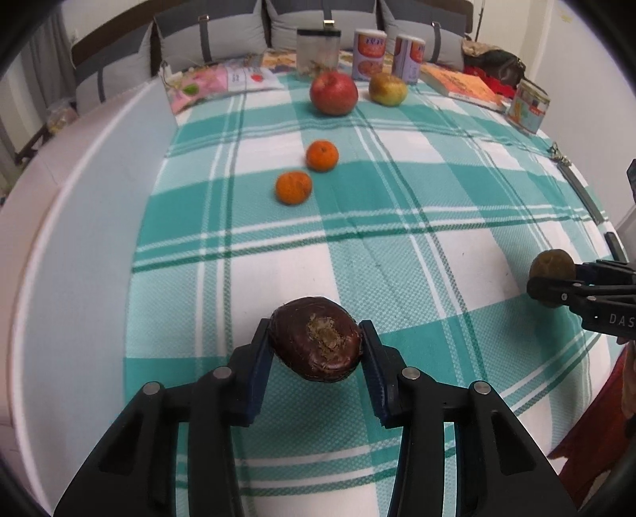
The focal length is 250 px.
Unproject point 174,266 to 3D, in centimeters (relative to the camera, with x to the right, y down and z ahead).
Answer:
(-11.7, 0.3, 18.1)

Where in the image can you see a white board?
(80, 223)

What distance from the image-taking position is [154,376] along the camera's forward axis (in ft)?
0.445

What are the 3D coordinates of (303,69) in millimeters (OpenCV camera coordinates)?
(-22, -383, 374)

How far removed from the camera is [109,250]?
14.8 cm

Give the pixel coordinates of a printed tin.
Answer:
(529, 105)

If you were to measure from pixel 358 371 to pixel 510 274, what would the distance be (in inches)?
6.66

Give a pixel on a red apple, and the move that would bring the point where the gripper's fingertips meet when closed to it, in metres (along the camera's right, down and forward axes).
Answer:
[333, 92], offset (0.024, -0.254, 0.129)

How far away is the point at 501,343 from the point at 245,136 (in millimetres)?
352

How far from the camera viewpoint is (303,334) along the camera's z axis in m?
0.099

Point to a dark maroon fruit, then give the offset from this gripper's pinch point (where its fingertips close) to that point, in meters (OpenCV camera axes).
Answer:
[316,344], offset (0.001, -0.001, -0.033)

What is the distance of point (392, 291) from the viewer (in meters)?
0.170

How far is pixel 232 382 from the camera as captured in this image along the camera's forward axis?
0.074m

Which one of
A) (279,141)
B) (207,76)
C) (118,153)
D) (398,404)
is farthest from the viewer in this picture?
(207,76)

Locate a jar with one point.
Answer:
(318, 50)

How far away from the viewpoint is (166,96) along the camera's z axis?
0.253 m

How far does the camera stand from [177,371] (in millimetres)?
139

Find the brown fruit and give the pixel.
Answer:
[551,265]

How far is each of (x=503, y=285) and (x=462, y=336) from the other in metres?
0.072

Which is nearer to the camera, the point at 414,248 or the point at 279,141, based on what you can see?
the point at 414,248

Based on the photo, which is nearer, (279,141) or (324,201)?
(324,201)

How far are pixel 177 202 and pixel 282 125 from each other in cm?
16.9

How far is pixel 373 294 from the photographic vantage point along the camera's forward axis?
169mm
